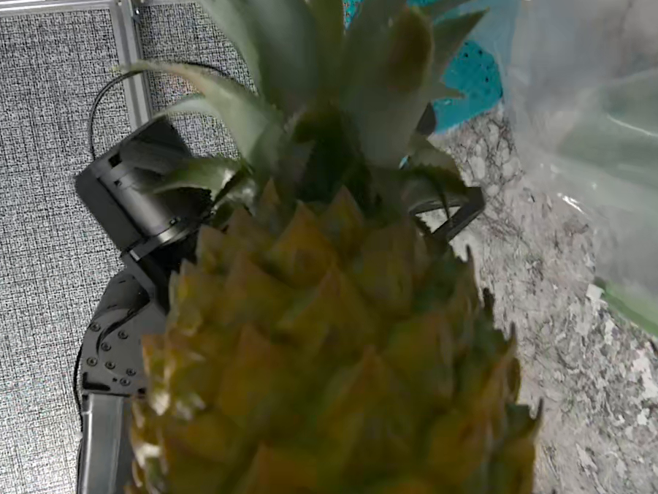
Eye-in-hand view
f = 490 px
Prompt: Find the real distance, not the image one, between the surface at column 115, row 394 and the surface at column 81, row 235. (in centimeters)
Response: approximately 54.6 cm

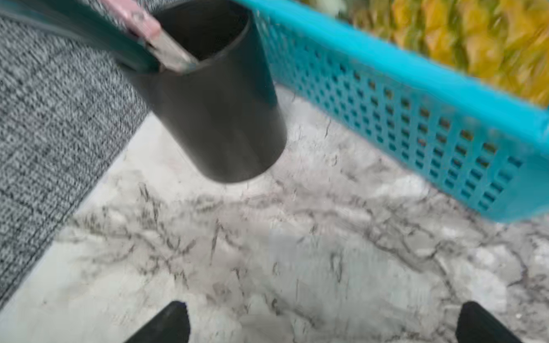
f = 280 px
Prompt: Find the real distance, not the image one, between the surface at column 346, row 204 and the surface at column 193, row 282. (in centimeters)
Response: approximately 10.8 cm

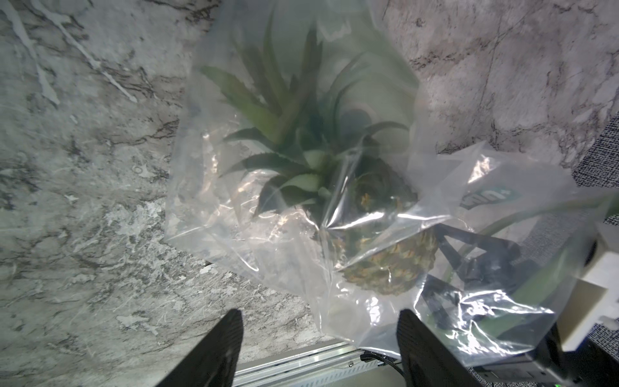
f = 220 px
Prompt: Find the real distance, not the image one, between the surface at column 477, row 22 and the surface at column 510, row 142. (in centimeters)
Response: approximately 17.1 cm

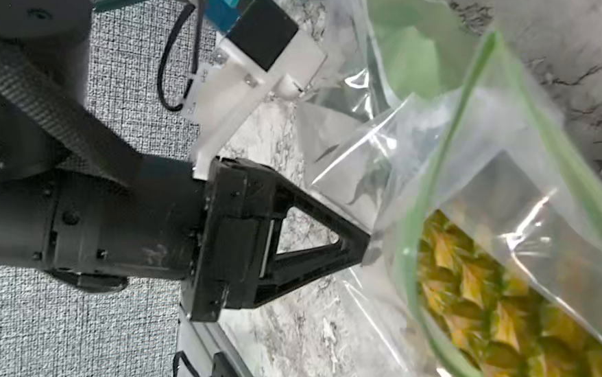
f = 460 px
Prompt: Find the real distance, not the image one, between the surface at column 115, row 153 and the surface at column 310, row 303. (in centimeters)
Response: approximately 31.5 cm

